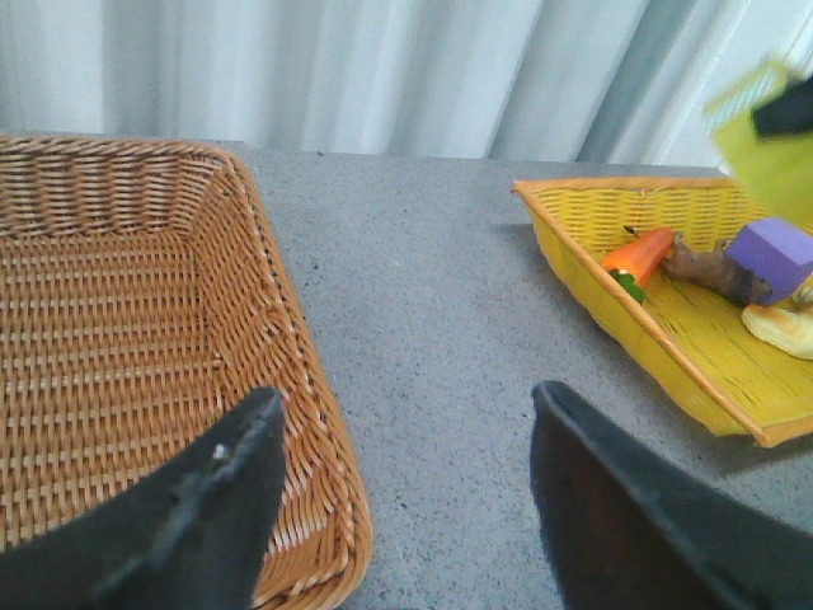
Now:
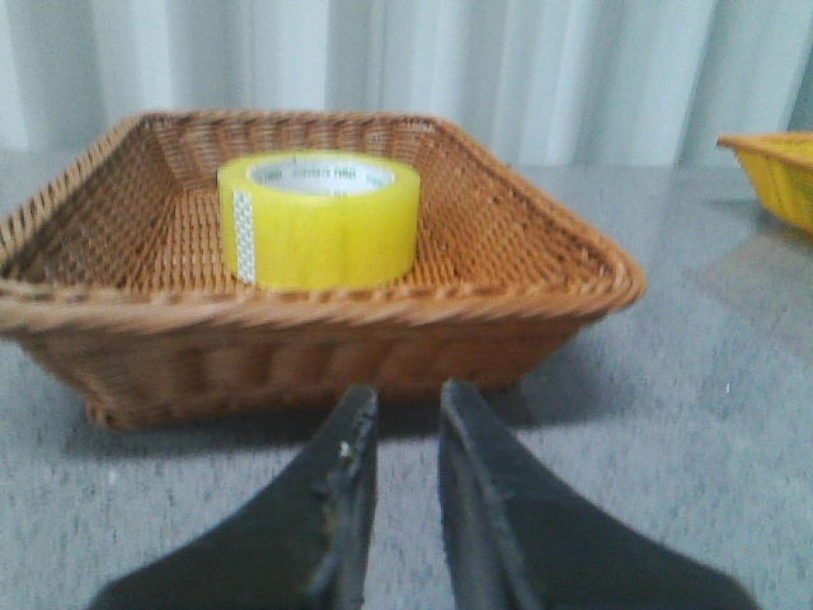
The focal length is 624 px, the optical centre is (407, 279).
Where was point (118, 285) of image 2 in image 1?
out of view
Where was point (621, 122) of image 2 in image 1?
[443, 103]
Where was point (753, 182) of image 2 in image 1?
[538, 234]
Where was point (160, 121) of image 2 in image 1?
out of view
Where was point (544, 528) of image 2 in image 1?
on the gripper
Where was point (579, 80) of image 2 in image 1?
[402, 67]
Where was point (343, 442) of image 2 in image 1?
on the gripper
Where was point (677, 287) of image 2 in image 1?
[445, 381]
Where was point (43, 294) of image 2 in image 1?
out of view
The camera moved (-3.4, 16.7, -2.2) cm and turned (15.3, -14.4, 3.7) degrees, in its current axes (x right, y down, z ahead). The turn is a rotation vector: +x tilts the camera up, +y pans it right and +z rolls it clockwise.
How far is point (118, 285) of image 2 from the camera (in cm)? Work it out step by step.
In image 1: out of view, so can't triangulate
Depth by eye ≈ 30.0 cm
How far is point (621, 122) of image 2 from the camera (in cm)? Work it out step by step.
In image 1: (443, 103)
Lens distortion: small
Without the rotation = (443, 103) rotated by (-15.3, 14.4, -3.7) degrees = (596, 264)
Parallax in y = 264 − 122 = 142 px
Pixels from centre = 264 − 279 = -15 px
Depth = (focal length × move down − pixels from centre × move ahead) ÷ parallax = (624 × 16.7 − (-15) × (-2.2)) ÷ 142 = (10420.8 − 33) ÷ 142 = 10387.8 ÷ 142 = 73.2 cm
